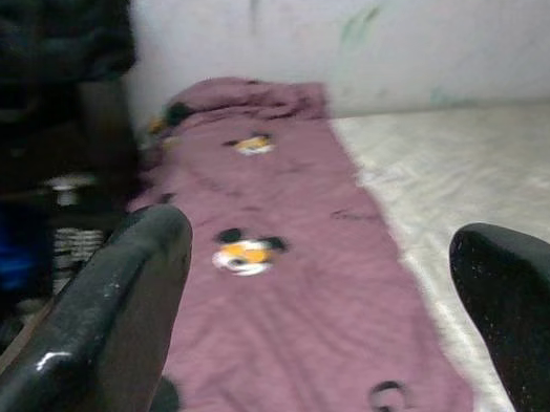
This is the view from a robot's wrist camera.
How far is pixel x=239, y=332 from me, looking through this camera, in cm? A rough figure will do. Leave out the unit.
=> 57
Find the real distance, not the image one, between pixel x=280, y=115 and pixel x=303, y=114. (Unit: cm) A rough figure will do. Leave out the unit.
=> 7
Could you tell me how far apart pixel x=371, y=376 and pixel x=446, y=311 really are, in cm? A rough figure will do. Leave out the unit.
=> 19
